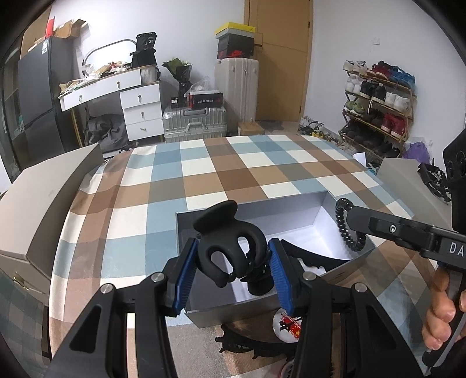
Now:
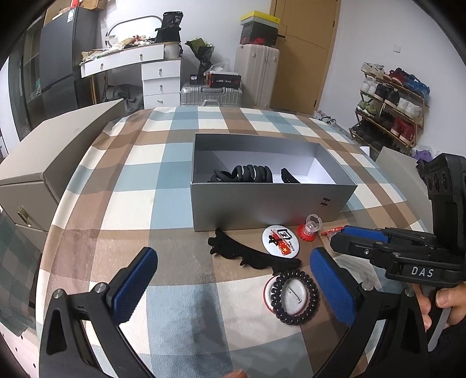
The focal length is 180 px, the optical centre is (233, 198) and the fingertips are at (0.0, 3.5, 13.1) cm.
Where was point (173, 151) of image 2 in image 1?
[157, 215]
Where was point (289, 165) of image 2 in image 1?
[292, 219]
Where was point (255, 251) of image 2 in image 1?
[265, 343]
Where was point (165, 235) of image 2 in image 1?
[168, 333]
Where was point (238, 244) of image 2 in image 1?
[248, 339]
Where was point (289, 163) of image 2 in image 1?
[291, 217]
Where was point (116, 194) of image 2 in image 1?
[104, 282]
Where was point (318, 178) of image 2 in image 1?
[327, 228]
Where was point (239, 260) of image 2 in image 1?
[251, 353]
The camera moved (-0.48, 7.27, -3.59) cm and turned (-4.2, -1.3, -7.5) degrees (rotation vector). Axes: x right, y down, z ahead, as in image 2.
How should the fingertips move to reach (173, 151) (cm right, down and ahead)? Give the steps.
Same point in image 1: (157, 215)
Lens distortion: too large to triangulate
Depth by eye ≈ 28.7 cm
Right of the camera ≈ -10.3 cm
Down from the camera ≈ -8.1 cm
From the fingertips = (right, down, depth) - fingertips = (-10.3, -8.1, 28.7) - (0.0, 3.5, 13.1) = (-10.3, -11.6, 15.6) cm
If I closed now, would that point be between the fingertips? no
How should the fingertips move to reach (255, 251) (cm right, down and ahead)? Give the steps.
Same point in image 1: (265, 343)
Lens distortion: too large to triangulate
Depth by eye ≈ 16.2 cm
Right of the camera = (x - centre x) × depth / focal length = (255 - 233) × 16.2 / 180 = 2.0 cm
Down from the camera = (y - centre y) × depth / focal length = (251 - 198) × 16.2 / 180 = 4.8 cm
From the fingertips = (right, down, depth) - fingertips = (2.0, 4.8, 16.2) - (0.0, 3.5, 13.1) = (2.0, 1.3, 3.1) cm
If I closed now, would that point be between the fingertips? no
